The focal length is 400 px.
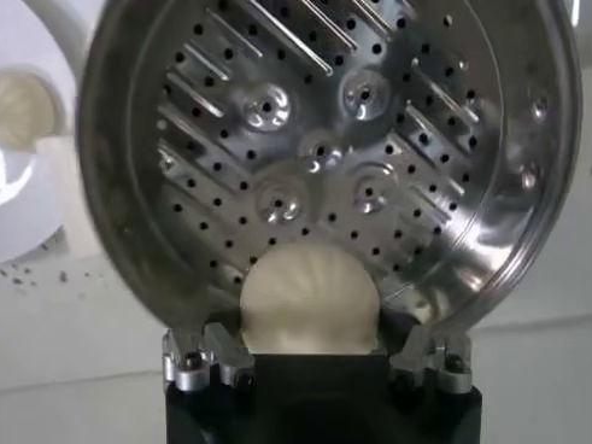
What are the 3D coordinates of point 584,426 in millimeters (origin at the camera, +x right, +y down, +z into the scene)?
(281, 200, 385)

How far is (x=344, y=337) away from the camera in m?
0.22

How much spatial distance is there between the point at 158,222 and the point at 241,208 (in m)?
0.07

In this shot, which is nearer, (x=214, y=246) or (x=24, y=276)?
(x=214, y=246)

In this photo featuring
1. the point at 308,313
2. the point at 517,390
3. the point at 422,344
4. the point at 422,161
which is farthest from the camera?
the point at 517,390

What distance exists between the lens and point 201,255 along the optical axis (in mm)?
323

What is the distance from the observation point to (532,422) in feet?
1.30

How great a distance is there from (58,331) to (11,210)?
166mm

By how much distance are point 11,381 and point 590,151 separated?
686mm

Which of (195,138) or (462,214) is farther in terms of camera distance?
(462,214)

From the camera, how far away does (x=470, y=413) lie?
137 mm

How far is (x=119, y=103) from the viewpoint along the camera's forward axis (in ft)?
0.83

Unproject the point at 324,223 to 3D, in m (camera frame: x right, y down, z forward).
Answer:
(0.023, 0.001, 0.321)

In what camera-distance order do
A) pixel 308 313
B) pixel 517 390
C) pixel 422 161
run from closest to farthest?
pixel 308 313, pixel 422 161, pixel 517 390

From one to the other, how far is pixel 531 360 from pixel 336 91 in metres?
0.41

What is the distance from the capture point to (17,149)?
41.4 cm

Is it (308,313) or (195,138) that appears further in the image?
(195,138)

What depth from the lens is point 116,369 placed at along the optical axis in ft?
1.72

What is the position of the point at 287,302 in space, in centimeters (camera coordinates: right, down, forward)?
(-0.5, 4.6, 22.6)

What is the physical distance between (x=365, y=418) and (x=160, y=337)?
0.44 m

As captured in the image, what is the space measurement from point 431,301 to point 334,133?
14.7cm

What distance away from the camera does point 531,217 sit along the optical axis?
265 mm

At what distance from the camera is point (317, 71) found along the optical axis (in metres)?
0.28
